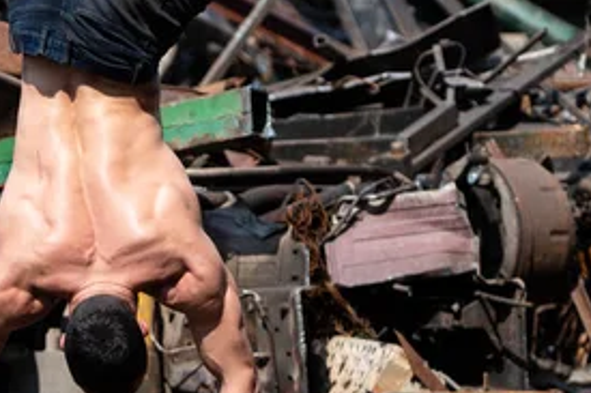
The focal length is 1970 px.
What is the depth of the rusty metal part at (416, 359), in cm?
781.2
